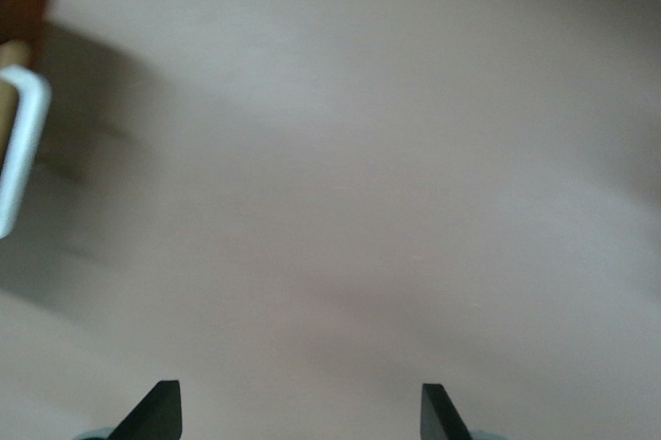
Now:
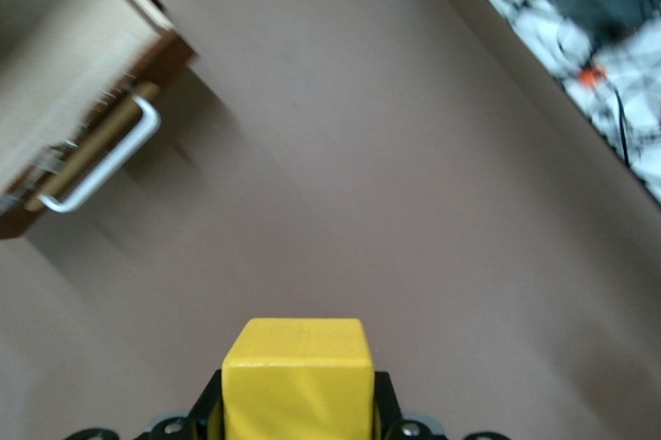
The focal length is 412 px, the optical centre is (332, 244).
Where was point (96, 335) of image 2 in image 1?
[120, 361]
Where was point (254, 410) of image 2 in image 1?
out of view
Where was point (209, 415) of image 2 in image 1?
on the gripper
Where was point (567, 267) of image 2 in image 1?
[605, 68]
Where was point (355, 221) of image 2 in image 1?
[332, 123]
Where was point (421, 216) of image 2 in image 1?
[404, 84]
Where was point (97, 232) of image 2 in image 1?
[70, 255]
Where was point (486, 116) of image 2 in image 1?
out of view
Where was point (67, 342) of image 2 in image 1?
[95, 379]
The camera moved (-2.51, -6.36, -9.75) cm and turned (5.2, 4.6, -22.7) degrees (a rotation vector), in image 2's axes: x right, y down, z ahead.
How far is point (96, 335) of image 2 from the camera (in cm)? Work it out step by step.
Match in image 1: (120, 361)
Lens distortion: small
With the camera's turn undone = (120, 361) rotated by (-5.2, -4.6, 22.7) degrees = (33, 303)
Disparity in x = 33 - 96 = -63 px
Pixels from centre = 33 - 332 = -299 px
Depth = (focal length * move right - pixels from centre * move ahead) / disparity = (412 * (-2.51) - (-299) * (-9.75)) / (-63) = (-1034.12 - 2915.25) / (-63) = -3949.37 / (-63) = 62.7 cm
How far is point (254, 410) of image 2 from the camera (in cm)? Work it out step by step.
Match in image 1: out of view, so can't triangulate
Depth by eye ~ 13.5 cm
